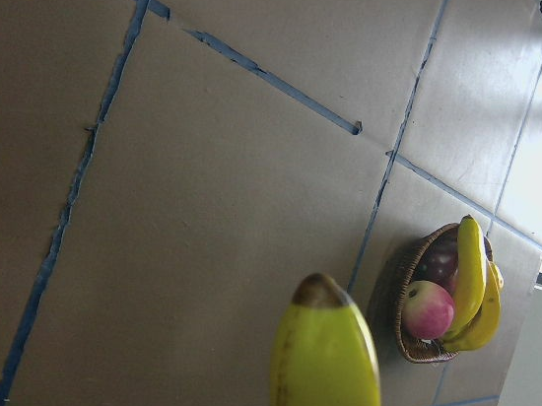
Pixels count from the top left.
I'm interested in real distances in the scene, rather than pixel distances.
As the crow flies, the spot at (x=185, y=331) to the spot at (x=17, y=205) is 0.202 m.
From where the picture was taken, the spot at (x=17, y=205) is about 0.335 m away.
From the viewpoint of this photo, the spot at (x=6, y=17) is 0.305 m away.
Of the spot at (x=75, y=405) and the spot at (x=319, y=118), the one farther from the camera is the spot at (x=319, y=118).
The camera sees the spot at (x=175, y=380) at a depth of 0.463 m.
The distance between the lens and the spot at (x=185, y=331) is 0.459 m.
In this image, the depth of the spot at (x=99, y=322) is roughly 0.396 m.
